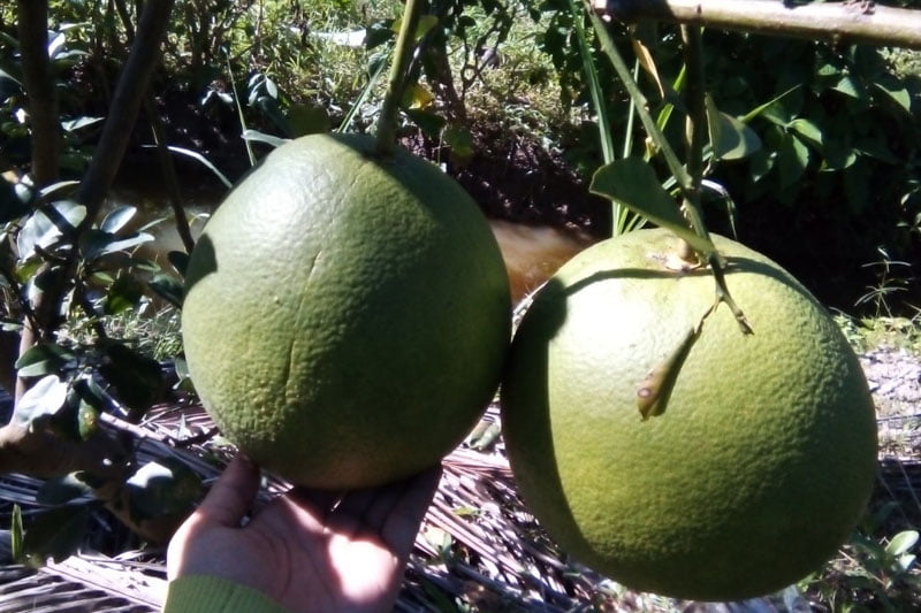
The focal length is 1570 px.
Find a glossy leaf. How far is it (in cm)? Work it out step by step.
Position in the image: (645, 198)
Opposite edges: (603, 166), (715, 250)
Apparent size = sqrt((715 - 603)^2 + (250 - 166)^2) = 140 px
True size ≈ 6.5 cm
Distance = focal length * true size / apparent size = 1570 * 6.5 / 140 = 72.9 cm
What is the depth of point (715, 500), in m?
0.757
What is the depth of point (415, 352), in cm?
77.8
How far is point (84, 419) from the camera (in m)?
0.992
